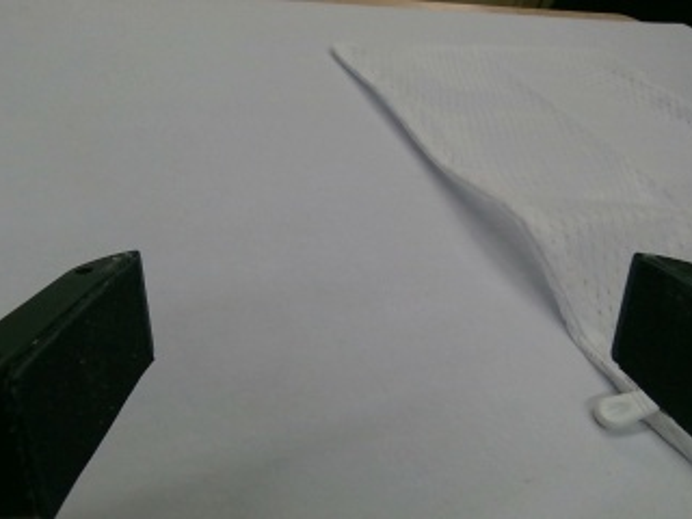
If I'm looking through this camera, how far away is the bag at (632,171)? 30.9 cm
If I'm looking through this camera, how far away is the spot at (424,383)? 17.0 cm
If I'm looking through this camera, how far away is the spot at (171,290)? 17.5 cm
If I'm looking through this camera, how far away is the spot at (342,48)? 35.3 cm
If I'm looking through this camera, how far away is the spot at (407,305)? 19.3 cm
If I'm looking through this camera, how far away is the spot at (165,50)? 30.6 cm
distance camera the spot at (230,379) 15.6 cm
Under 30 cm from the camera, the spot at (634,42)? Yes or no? No
